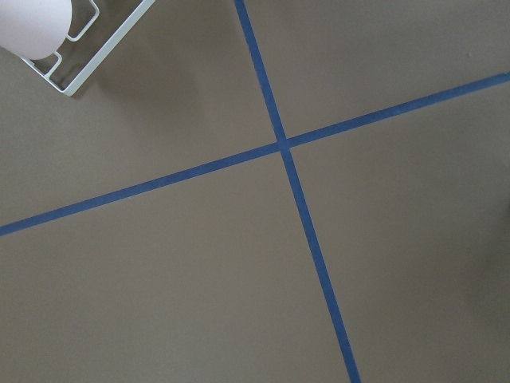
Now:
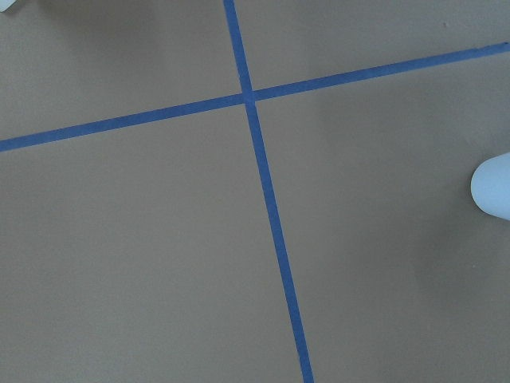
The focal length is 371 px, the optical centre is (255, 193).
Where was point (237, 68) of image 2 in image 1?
[270, 120]
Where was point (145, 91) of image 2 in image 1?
[191, 149]
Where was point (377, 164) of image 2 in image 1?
[413, 196]
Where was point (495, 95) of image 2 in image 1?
out of view
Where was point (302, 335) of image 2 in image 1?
[354, 368]
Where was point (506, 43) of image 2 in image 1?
out of view
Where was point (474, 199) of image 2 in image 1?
out of view
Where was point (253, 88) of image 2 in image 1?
[287, 137]
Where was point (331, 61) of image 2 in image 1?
[358, 103]
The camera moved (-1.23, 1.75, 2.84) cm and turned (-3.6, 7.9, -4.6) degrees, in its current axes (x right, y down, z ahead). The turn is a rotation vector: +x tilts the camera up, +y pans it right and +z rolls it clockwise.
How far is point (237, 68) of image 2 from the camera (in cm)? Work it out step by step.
In image 1: (270, 120)
Lens distortion: small
Corrected for the turn = (270, 120) rotated by (3.6, -7.9, 4.6) degrees = (225, 95)
Parallax in y = 95 - 68 = 27 px
Pixels from centre = 95 - 193 = -98 px
Depth = (focal length * move down - pixels from centre * move ahead) / parallax = (371 * 1.75 - (-98) * 2.84) / 27 = (649.25 - (-278.32)) / 27 = 927.57 / 27 = 34.4 cm
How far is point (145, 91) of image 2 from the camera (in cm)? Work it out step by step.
In image 1: (191, 149)
Lens distortion: small
Corrected for the turn = (191, 149) rotated by (3.6, -7.9, 4.6) degrees = (141, 116)
Parallax in y = 116 - 91 = 25 px
Pixels from centre = 116 - 193 = -77 px
Depth = (focal length * move down - pixels from centre * move ahead) / parallax = (371 * 1.75 - (-77) * 2.84) / 25 = (649.25 - (-218.68)) / 25 = 867.93 / 25 = 34.7 cm
